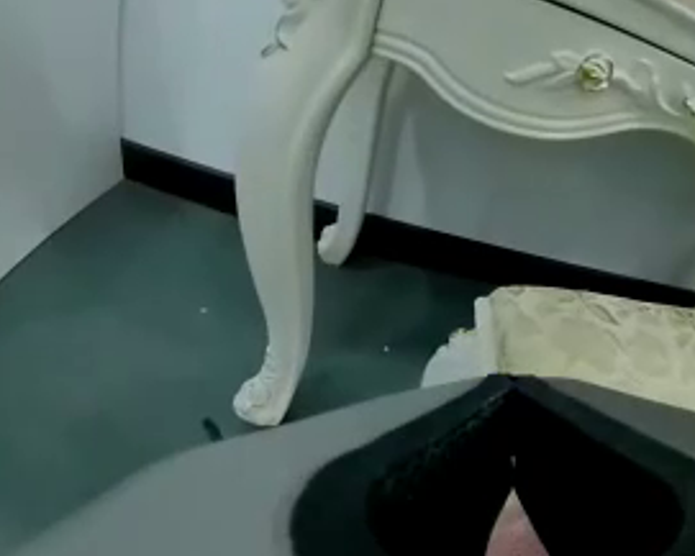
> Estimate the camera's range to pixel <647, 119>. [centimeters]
21.1 cm
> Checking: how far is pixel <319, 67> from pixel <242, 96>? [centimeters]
56.7 cm
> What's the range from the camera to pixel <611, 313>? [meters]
0.231 m
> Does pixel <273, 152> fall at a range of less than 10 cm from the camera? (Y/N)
N
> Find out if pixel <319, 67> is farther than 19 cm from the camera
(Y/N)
Y
